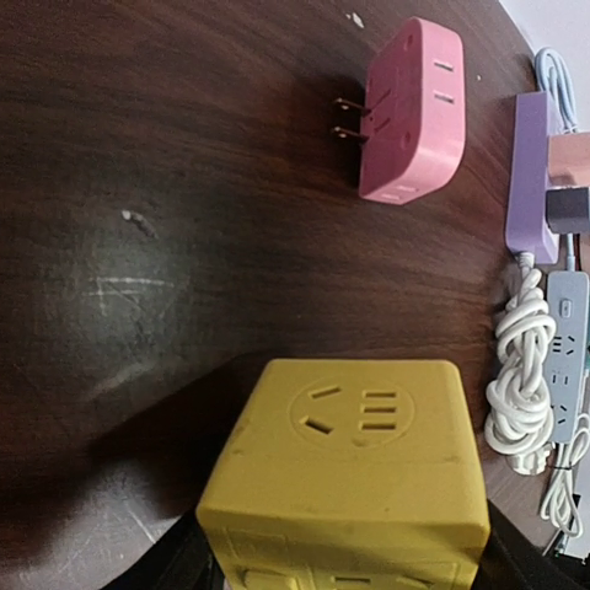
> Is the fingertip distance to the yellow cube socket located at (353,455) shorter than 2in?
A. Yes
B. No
A. Yes
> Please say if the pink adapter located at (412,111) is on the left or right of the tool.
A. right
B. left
A. right
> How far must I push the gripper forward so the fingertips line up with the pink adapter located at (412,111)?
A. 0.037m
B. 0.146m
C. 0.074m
C. 0.074m
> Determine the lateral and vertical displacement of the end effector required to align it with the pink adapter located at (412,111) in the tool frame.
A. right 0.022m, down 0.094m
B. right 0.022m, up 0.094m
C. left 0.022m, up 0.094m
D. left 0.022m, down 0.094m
B. right 0.022m, up 0.094m
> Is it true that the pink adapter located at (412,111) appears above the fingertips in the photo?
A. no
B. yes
B. yes
